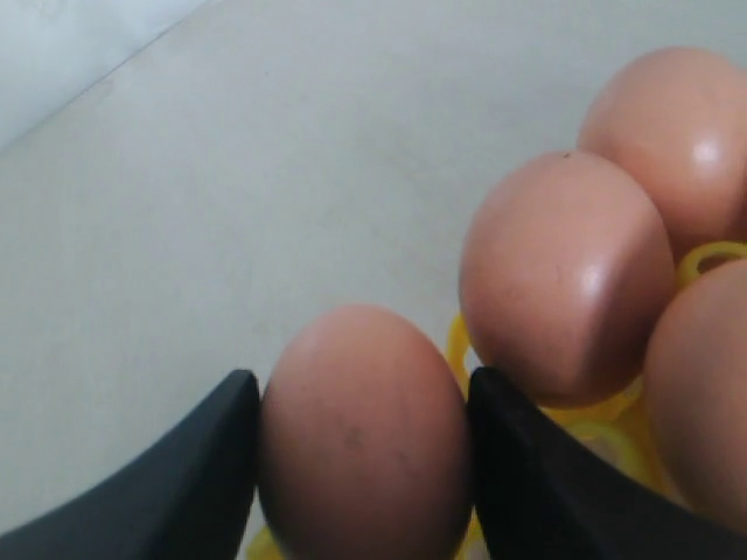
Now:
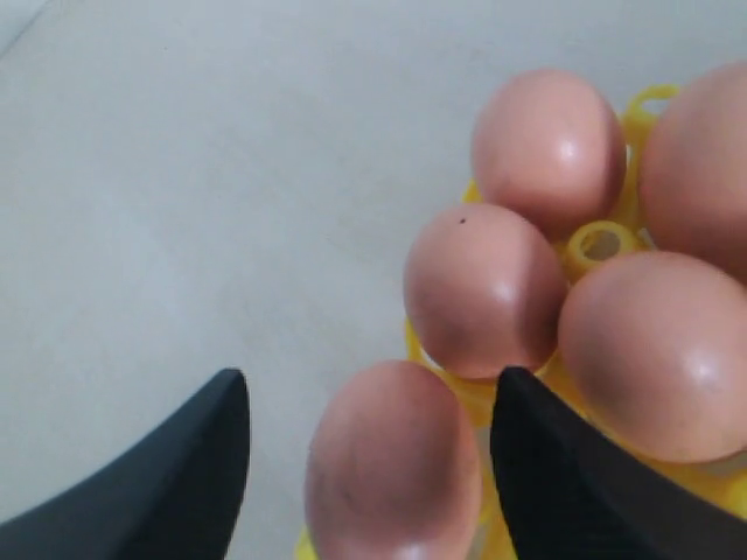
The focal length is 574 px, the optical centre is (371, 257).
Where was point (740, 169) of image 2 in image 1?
out of view
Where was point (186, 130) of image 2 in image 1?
[251, 143]
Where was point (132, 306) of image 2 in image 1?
[151, 304]
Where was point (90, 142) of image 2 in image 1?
[158, 147]
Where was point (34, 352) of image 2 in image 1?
[43, 338]
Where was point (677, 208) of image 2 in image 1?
out of view
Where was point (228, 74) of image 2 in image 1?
[305, 96]
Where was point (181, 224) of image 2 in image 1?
[222, 230]
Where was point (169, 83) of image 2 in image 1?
[247, 101]
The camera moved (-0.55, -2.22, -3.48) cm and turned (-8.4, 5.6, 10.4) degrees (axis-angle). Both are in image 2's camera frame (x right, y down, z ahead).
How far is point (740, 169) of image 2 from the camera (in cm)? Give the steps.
Match in image 1: out of view, so can't triangulate
Estimated depth: about 12.8 cm
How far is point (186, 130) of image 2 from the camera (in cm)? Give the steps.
Match in image 1: (251, 143)
Lens distortion: small
Corrected for the turn = (251, 143) rotated by (8.4, -5.6, -10.4) degrees = (157, 79)
Shift in y = 79 - 130 = -51 px
Pixels from centre = 79 - 257 = -178 px
Depth = (focal length * move down - pixels from centre * move ahead) / shift = (574 * (-2.22) - (-178) * (-3.48)) / (-51) = (-1274.28 - 619.44) / (-51) = -1893.72 / (-51) = 37.1 cm
